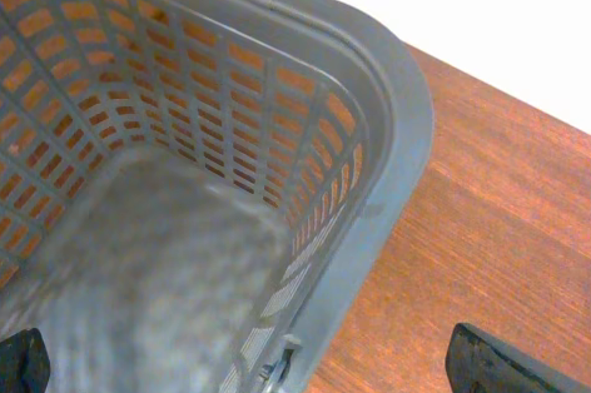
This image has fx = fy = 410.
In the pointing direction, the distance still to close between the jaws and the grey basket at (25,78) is 0.277 m.
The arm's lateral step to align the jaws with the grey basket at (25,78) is 0.188 m to the left.
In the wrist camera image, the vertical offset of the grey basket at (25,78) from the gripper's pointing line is 0.019 m up.
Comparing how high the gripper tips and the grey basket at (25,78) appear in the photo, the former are lower.
